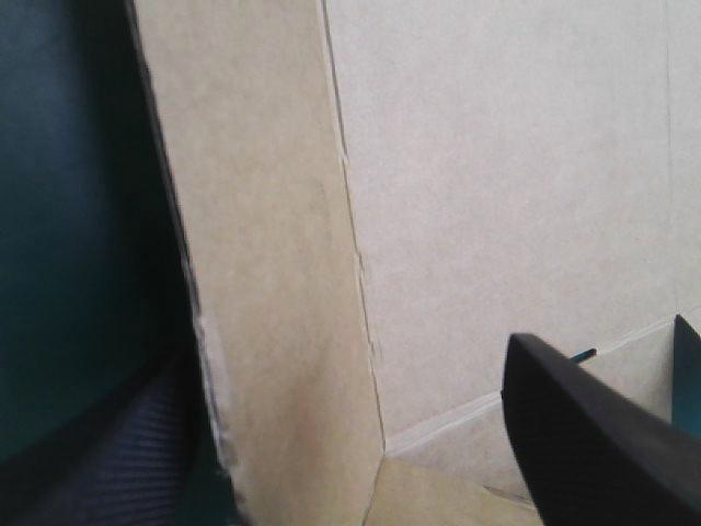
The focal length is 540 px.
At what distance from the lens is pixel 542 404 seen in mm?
99

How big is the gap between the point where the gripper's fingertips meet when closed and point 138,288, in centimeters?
7.3

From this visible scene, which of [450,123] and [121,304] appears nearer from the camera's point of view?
[121,304]

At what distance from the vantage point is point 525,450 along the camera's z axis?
0.108 metres

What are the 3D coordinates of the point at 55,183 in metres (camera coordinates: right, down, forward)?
(-0.076, -0.014, 0.143)

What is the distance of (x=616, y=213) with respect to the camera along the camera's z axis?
259 mm

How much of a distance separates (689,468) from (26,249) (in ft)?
0.485

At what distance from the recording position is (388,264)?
20.1 cm

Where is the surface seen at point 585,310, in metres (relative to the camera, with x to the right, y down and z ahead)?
(0.112, 0.035, 0.256)

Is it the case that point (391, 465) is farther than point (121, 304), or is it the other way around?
point (391, 465)

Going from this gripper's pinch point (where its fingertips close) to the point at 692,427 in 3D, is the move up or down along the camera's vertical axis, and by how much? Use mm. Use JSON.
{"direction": "down", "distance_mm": 72}

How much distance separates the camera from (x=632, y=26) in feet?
0.822

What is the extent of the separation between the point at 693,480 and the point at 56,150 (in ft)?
0.490

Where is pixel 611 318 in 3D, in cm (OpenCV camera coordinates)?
(12.9, 4.0, 26.6)

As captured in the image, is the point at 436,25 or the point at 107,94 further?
the point at 436,25

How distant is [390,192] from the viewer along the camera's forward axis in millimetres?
199

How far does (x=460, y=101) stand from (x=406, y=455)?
0.461ft

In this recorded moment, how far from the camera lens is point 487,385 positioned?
23.2 centimetres

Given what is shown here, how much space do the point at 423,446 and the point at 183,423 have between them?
0.449ft

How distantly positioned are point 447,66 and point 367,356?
0.113 meters

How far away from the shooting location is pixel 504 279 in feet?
0.754

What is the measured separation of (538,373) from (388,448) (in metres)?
0.127

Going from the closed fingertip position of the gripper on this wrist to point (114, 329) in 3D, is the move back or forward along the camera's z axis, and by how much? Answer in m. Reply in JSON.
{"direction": "forward", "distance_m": 0.035}

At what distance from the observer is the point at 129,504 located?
0.085 m

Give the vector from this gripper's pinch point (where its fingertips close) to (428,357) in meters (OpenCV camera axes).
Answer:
(0.031, 0.017, 0.095)
